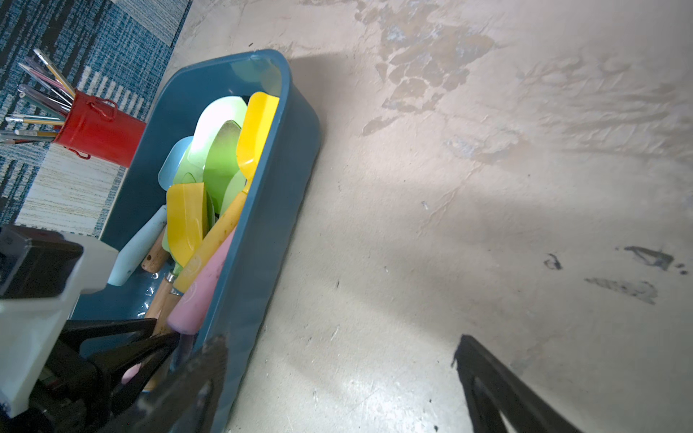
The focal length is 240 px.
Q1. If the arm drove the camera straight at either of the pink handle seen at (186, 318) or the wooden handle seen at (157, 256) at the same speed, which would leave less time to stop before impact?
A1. The pink handle

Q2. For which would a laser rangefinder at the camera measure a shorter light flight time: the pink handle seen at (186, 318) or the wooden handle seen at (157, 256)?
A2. The pink handle

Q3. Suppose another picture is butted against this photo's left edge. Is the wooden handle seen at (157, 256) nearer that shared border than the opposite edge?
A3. Yes

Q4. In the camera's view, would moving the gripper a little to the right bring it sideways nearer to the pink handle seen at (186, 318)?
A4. No

